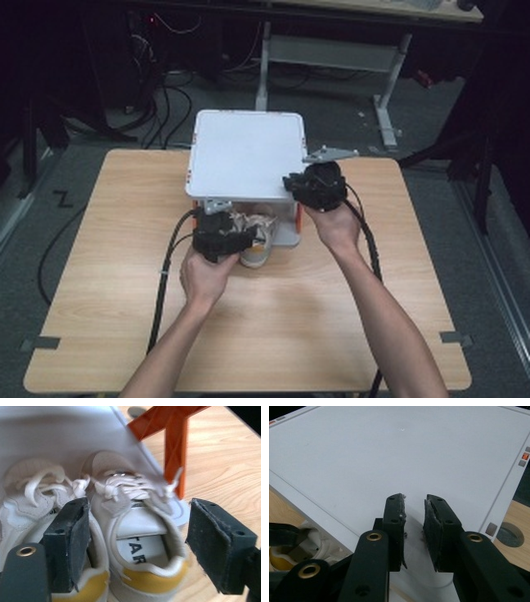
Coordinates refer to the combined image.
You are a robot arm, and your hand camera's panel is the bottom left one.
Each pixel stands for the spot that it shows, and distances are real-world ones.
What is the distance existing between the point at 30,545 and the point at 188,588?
0.179 m

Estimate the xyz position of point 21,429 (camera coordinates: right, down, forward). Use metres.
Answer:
(-0.136, -0.093, 0.250)

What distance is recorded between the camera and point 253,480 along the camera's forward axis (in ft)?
1.143

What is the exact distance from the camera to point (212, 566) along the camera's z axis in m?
0.084

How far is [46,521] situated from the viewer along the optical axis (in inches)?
4.67

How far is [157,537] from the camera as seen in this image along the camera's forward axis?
6.23 inches

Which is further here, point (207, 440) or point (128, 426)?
point (207, 440)

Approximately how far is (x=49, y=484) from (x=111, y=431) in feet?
0.606

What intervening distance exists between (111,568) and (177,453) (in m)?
0.163

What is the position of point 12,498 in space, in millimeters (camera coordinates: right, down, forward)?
(-76, -3, 129)

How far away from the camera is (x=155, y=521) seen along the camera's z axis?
0.160 metres

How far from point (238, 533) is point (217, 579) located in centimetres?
2.0

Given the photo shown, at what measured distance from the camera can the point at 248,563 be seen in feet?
0.237

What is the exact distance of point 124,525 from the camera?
14.9 centimetres

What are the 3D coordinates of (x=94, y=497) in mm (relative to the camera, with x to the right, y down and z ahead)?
(-28, -5, 159)

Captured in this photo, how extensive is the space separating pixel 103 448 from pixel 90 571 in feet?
0.690

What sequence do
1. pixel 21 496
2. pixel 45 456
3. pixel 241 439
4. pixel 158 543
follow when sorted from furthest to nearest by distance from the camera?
pixel 241 439 > pixel 45 456 > pixel 158 543 > pixel 21 496

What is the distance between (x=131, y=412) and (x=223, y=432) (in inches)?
7.39

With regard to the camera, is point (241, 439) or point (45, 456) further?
point (241, 439)

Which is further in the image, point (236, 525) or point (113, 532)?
point (113, 532)

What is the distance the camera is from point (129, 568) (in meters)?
0.125

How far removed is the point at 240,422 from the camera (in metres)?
0.466

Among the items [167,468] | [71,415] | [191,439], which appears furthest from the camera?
[191,439]
